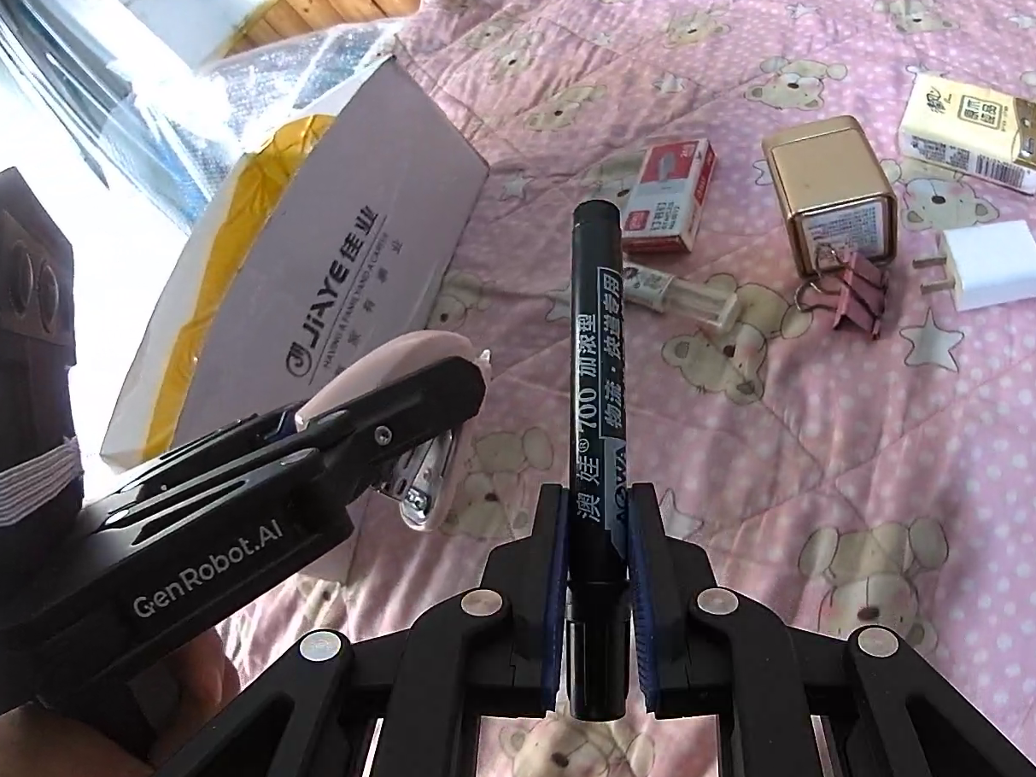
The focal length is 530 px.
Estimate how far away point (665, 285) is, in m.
0.241
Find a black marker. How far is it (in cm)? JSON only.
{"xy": [599, 601], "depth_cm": 10.5}
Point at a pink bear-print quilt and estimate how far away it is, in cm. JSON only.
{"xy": [907, 489], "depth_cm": 15.7}
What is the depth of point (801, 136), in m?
0.196
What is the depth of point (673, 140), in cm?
29.3
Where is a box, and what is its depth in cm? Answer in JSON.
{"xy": [964, 126], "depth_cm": 18.1}
